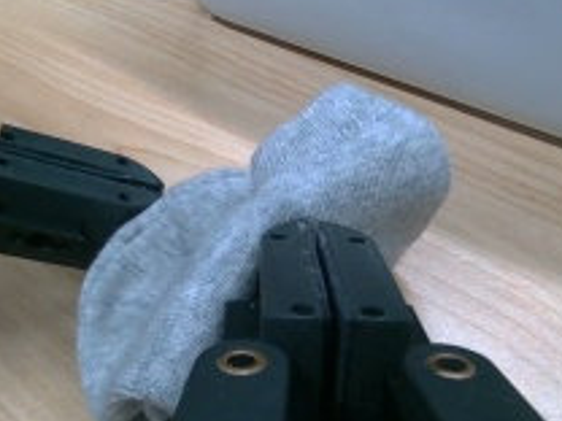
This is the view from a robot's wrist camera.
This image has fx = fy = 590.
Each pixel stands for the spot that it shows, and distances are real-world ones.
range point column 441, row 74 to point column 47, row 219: 12.0cm.
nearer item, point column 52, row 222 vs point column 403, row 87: Point column 52, row 222.
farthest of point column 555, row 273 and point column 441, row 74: Point column 441, row 74.
